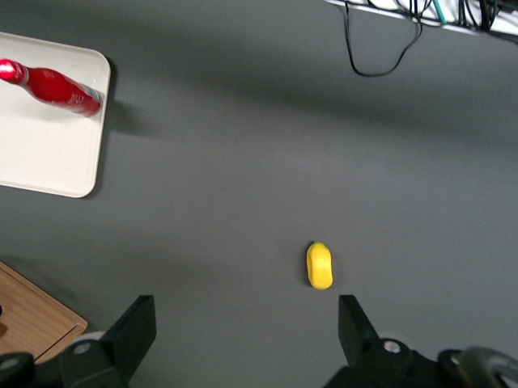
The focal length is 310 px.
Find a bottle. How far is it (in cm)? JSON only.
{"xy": [49, 86], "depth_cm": 43.8}
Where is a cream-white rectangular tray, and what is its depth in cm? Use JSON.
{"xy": [49, 143], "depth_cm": 56.8}
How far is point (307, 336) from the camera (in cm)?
61.4
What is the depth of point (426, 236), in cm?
60.8
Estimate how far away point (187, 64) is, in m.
0.567
